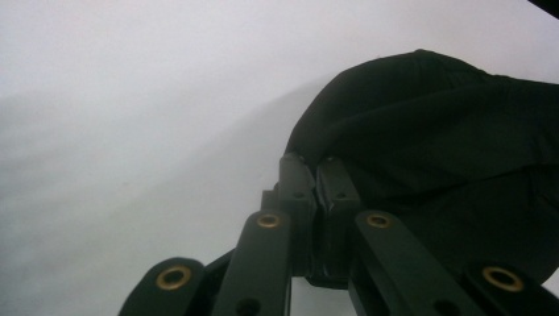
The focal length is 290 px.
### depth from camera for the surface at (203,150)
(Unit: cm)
17.8 cm

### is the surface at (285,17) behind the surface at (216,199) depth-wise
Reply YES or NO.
YES

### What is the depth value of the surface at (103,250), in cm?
13.8 cm

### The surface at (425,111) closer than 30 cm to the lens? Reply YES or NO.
YES

